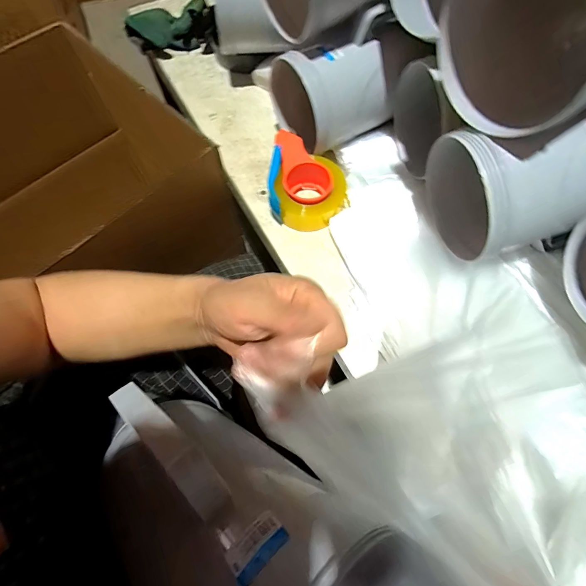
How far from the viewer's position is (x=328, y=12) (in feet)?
1.458

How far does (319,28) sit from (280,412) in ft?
1.712

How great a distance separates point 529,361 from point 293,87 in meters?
0.514

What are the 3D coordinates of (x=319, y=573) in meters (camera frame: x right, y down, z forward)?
(0.014, 0.147, 0.169)

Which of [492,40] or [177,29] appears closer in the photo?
[492,40]

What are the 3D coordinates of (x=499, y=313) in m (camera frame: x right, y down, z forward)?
(0.232, 0.024, 0.364)

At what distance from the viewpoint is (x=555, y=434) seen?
1.218 feet

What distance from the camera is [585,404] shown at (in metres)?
0.376

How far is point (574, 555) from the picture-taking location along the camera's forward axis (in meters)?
0.309

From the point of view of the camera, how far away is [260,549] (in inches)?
7.45

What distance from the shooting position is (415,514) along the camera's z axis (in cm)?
21.5

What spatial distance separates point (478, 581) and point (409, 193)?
0.478m

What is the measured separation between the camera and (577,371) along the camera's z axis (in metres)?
0.391

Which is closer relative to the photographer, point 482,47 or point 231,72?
point 482,47

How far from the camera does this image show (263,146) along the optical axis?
62.7cm

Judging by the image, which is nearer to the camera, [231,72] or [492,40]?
[492,40]

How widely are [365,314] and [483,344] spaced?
0.184m

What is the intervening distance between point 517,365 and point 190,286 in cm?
32.4

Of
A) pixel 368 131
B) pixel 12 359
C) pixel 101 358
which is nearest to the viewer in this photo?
pixel 12 359

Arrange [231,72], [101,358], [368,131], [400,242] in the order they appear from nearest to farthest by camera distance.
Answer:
[101,358] → [400,242] → [368,131] → [231,72]

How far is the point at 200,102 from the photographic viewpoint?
683 mm

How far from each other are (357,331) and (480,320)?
168 millimetres

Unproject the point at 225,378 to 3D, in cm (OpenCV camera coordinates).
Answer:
(-10.0, 12.7, 48.0)
